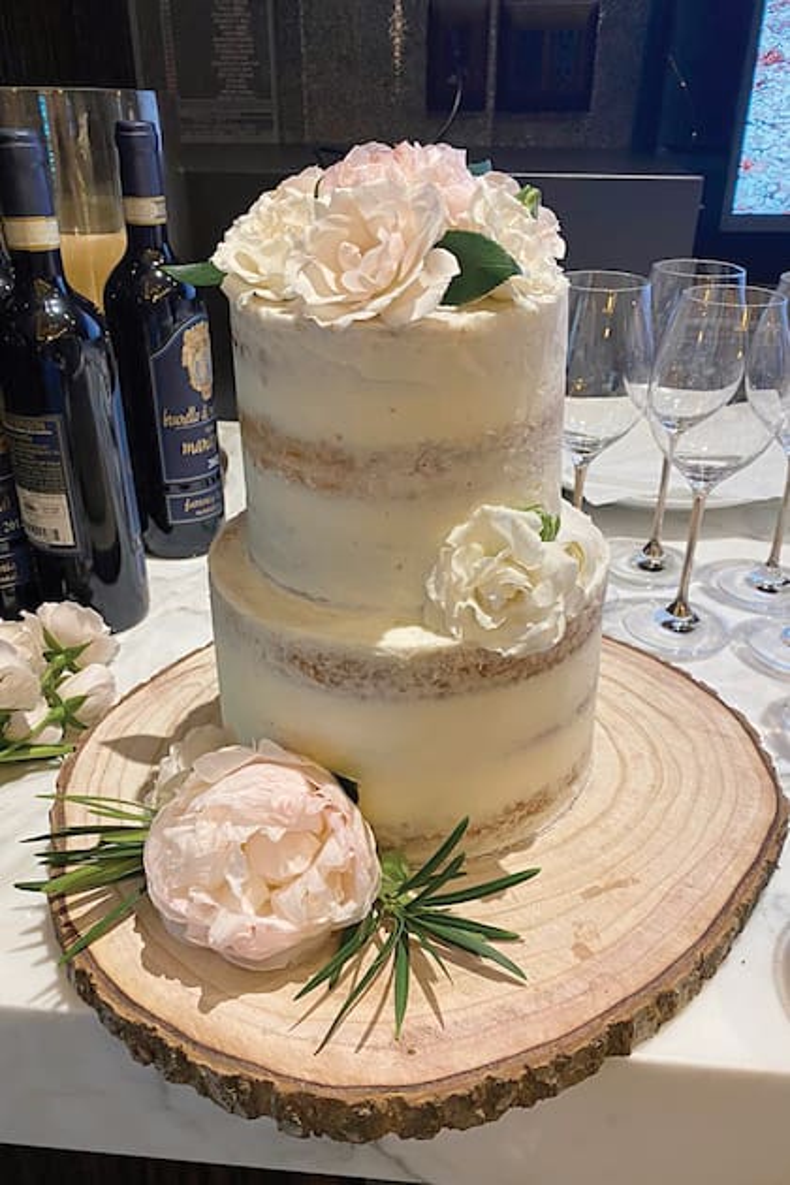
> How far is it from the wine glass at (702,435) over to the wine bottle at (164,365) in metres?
Looks like 0.354 metres.
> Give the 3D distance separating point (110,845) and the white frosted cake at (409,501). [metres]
Approximately 0.218 metres.
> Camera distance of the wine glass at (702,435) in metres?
Somewhere near 0.919 metres.
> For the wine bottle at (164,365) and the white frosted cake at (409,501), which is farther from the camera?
Farther: the wine bottle
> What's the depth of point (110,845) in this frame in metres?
I'd say 0.688 metres.
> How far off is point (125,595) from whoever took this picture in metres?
Its depth is about 0.937 metres.
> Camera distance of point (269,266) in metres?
That's 0.633 metres.
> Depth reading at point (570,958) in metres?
It's roughly 0.628 metres from the lens.
